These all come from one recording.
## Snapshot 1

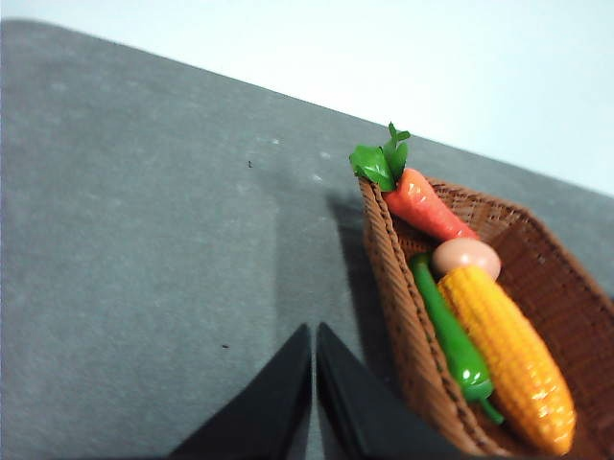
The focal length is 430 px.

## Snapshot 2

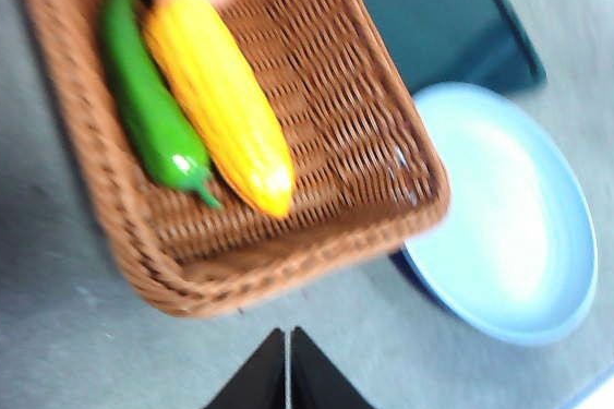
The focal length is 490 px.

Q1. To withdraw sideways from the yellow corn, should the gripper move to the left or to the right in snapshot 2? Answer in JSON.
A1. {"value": "right"}

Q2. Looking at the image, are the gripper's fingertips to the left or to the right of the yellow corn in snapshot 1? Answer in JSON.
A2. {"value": "left"}

